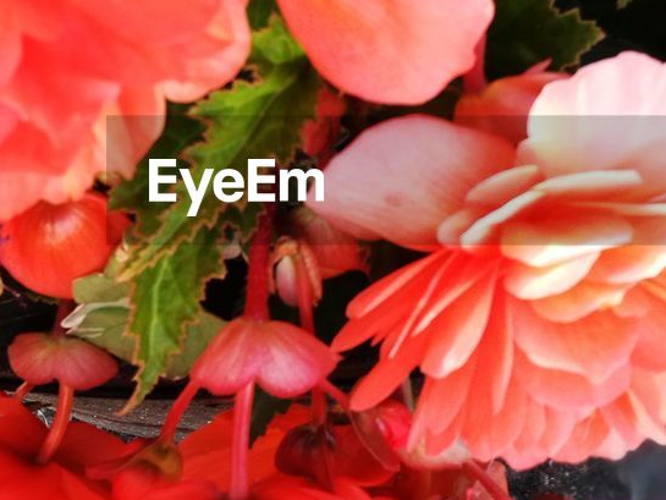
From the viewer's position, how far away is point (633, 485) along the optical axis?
106cm

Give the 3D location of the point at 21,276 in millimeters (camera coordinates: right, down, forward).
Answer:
(-94, 8, 456)

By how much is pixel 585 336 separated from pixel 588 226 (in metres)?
0.03

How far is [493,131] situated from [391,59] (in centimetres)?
5

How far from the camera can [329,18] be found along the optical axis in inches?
14.5

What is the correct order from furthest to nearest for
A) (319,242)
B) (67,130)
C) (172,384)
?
(172,384)
(319,242)
(67,130)

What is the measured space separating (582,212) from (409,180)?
1.8 inches

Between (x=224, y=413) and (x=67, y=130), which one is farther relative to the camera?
(x=224, y=413)

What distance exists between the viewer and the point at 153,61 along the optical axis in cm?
32

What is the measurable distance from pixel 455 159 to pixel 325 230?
7 cm

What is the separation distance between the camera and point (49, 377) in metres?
0.51

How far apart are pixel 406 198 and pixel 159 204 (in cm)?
7

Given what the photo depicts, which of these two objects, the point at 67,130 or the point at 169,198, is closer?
the point at 67,130

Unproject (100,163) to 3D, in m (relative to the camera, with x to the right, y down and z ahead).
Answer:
(-0.05, -0.02, 0.34)

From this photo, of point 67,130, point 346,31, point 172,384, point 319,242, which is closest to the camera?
point 67,130

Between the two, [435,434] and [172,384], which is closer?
[435,434]

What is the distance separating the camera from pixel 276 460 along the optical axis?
48 cm

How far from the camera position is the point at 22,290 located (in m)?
0.52

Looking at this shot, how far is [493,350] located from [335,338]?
79 mm

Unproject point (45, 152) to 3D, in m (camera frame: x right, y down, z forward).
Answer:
(-0.06, -0.02, 0.32)

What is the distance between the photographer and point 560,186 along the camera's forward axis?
0.37m

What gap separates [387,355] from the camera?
41 cm

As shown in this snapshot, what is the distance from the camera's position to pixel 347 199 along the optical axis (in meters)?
0.39
